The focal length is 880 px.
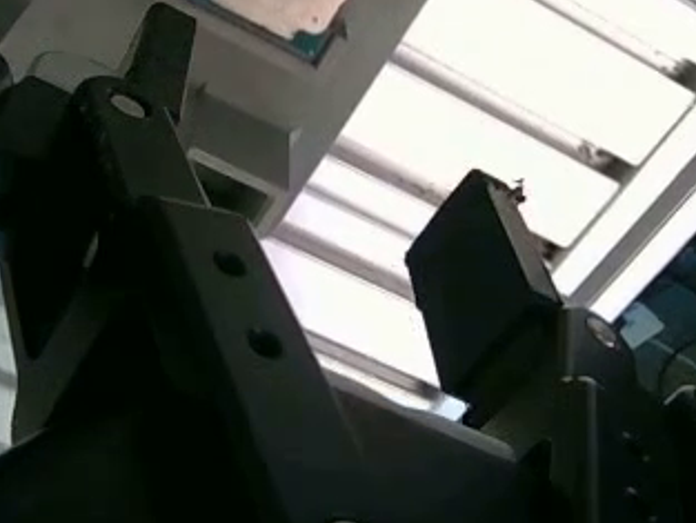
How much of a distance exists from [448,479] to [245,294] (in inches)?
1.03

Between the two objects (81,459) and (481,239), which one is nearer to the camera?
(81,459)

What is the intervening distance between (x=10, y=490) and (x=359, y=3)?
0.226 m

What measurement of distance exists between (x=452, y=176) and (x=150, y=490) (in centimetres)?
25.3

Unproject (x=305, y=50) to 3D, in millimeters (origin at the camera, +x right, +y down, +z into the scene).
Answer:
(-13, -64, 263)

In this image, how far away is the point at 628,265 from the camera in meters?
0.339

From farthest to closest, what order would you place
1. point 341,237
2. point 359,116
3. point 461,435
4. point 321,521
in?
point 341,237, point 359,116, point 461,435, point 321,521

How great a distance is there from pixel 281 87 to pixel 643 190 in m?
0.135

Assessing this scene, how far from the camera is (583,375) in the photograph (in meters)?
0.110

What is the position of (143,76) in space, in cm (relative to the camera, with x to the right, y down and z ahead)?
(-2.9, -2.6, 12.1)

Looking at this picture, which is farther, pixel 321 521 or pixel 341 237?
pixel 341 237

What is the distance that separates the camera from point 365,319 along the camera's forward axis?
34.8 centimetres

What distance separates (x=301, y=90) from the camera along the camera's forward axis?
0.282 m

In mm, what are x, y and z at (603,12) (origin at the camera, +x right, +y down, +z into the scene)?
(81, -80, 283)

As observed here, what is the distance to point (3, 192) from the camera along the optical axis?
9.9 cm

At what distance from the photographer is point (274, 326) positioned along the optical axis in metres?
0.082

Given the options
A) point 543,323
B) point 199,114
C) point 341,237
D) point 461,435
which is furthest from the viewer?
point 341,237

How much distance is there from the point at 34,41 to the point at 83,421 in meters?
0.222

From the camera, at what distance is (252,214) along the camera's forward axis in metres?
0.271

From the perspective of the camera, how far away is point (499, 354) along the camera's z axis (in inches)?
5.13

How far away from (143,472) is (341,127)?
0.749 ft

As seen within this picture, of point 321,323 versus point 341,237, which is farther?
point 321,323

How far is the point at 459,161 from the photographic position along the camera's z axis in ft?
1.018
